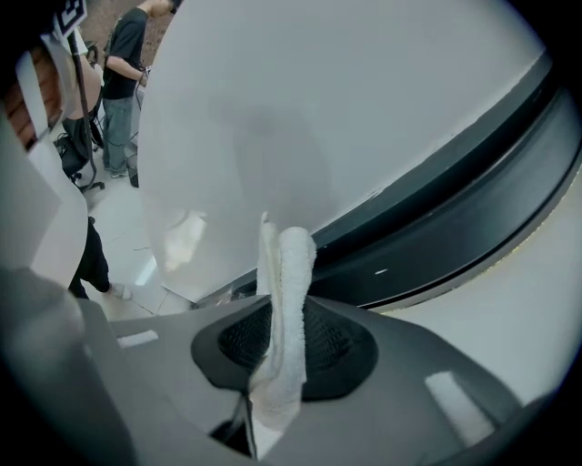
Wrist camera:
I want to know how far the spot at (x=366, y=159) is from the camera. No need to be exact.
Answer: Estimated at 11cm.
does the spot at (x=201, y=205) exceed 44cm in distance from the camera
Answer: No
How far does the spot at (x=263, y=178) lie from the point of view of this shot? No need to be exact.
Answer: Depth: 15cm.
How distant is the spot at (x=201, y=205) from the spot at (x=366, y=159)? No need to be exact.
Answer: roughly 22cm
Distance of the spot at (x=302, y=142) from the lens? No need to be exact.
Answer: It's roughly 11cm from the lens.
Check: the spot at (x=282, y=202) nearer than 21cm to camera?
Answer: Yes
